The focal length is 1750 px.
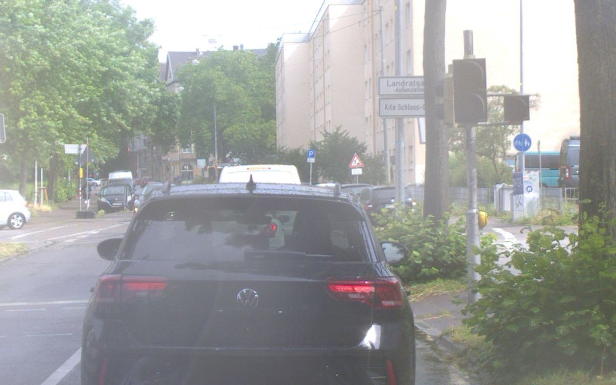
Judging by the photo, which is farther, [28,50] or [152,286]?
[28,50]

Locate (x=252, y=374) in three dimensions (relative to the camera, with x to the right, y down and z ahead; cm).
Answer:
(-27, 88, 854)

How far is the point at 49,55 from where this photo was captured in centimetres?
7878

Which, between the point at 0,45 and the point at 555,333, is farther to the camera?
the point at 0,45

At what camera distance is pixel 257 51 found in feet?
100

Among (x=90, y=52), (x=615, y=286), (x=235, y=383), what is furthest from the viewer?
(x=90, y=52)

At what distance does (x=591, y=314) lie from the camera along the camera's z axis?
42.8 ft

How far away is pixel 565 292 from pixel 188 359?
5500mm

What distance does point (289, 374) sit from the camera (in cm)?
855

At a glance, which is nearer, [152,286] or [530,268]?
[152,286]

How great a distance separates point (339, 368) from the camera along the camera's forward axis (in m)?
8.62

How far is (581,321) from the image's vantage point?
12.9 m

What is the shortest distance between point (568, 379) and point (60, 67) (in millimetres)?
67440

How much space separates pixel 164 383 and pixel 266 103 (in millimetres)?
22077

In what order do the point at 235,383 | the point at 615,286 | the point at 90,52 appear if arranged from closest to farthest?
the point at 235,383 → the point at 615,286 → the point at 90,52

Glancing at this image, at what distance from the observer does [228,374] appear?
8.53 metres

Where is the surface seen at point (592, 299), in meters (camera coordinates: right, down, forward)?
(2.13, 0.79, 13.15)

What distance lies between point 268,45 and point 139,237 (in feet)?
72.8

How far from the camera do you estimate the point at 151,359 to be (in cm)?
860

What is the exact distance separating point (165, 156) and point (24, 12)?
71.3 meters

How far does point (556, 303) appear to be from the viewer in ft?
42.7

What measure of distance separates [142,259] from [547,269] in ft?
18.3

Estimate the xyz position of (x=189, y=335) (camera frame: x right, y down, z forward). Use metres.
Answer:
(-0.59, 0.71, 8.70)
